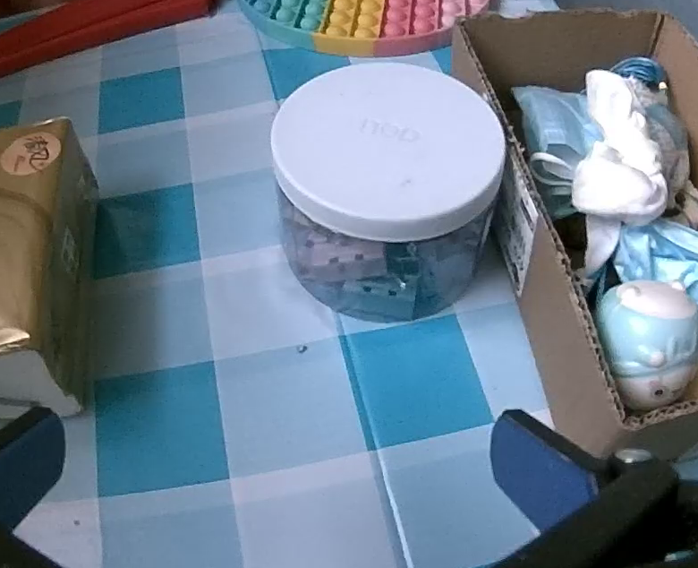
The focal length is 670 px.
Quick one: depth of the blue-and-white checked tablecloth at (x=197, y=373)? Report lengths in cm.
~28cm

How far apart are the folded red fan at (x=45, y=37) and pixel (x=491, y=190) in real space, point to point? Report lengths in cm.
~35cm

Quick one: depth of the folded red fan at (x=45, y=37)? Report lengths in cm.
~42cm

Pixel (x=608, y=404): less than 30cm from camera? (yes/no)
Yes

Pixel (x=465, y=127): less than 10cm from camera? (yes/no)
No

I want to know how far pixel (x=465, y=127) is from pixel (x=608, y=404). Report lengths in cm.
~13cm

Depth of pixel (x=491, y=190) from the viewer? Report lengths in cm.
~26cm

